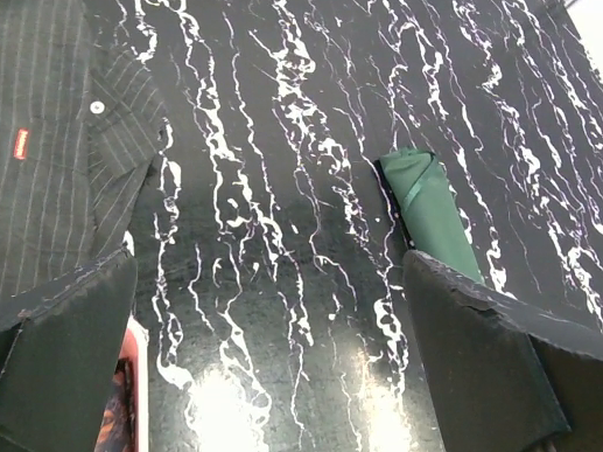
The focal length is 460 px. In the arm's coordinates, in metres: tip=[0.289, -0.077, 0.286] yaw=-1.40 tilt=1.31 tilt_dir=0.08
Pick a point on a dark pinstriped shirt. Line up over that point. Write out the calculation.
Dark pinstriped shirt: pixel (32, 124)
Going straight down, the gripper lands at: (170, 351)
Gap right in the picture ~ -0.139 m
Gap up in the picture ~ 0.173 m
Picture right, in the arm's axes = (cos(yaw), sin(yaw)) = (cos(-1.40), sin(-1.40)) = (0.170, -0.985)
Picture up, in the arm's axes = (-sin(yaw), cos(yaw)) = (0.985, 0.170)
Move = gap right * picture right + gap up * picture up = -0.139 * (0.170, -0.985) + 0.173 * (0.985, 0.170) = (0.147, 0.166) m
New position = tip + move = (0.289, -0.077) + (0.147, 0.166) = (0.436, 0.089) m
Distance to move = sqrt(0.147**2 + 0.166**2) = 0.222 m
Lined up before the move (within 0.02 m)? 0.222 >= 0.02, so no
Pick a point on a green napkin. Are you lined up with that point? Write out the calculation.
Green napkin: pixel (414, 174)
Going straight down, the gripper lands at: (170, 351)
Gap right in the picture ~ 0.247 m
Gap up in the picture ~ 0.198 m
Picture right, in the arm's axes = (cos(yaw), sin(yaw)) = (cos(-1.40), sin(-1.40)) = (0.170, -0.985)
Picture up, in the arm's axes = (-sin(yaw), cos(yaw)) = (0.985, 0.170)
Move = gap right * picture right + gap up * picture up = 0.247 * (0.170, -0.985) + 0.198 * (0.985, 0.170) = (0.237, -0.210) m
New position = tip + move = (0.289, -0.077) + (0.237, -0.210) = (0.526, -0.287) m
Distance to move = sqrt(0.237**2 + (-0.210)**2) = 0.317 m
Lined up (within 0.02 m)? 0.317 >= 0.02, so no
